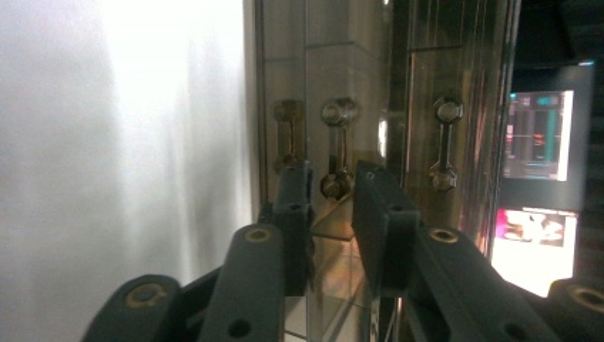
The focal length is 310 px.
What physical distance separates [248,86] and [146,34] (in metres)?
0.048

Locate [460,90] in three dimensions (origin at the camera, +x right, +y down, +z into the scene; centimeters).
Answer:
(5.4, -2.7, 10.5)

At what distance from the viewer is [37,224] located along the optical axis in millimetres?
74

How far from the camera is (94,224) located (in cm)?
8.6

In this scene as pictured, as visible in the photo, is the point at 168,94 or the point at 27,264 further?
the point at 168,94

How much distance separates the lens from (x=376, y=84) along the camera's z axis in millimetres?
102

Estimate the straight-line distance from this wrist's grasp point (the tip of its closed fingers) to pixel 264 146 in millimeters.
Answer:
43

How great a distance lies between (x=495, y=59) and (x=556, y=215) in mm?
1797

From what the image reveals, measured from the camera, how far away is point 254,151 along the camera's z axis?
0.149m

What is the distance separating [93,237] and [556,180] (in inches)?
72.77

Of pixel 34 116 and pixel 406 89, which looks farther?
pixel 406 89

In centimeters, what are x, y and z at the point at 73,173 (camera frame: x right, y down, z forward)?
(-6.0, 0.1, 8.0)

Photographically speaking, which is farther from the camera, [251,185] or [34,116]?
[251,185]

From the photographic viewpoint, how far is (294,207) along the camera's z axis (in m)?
0.079

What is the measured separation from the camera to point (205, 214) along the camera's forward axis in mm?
126

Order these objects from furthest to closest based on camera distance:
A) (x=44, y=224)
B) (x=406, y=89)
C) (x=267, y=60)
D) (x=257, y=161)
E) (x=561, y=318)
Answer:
(x=257, y=161)
(x=267, y=60)
(x=406, y=89)
(x=44, y=224)
(x=561, y=318)

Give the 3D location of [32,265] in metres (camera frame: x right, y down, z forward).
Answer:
(-0.065, 0.023, 0.074)

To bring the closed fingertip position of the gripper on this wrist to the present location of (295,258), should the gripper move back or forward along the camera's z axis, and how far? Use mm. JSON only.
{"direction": "back", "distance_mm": 38}

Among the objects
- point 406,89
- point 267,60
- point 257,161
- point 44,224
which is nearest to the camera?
point 44,224

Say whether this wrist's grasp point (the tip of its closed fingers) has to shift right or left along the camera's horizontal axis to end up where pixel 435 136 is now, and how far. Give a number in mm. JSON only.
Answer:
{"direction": "right", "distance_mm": 33}

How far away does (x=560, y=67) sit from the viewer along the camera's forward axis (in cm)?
131.8

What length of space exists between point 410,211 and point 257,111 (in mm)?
91

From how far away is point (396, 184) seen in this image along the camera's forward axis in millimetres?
87

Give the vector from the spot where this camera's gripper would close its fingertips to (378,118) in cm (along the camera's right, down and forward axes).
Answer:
(1.7, -2.4, -0.7)

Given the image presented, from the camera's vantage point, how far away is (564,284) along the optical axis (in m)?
0.060

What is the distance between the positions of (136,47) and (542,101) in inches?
67.49
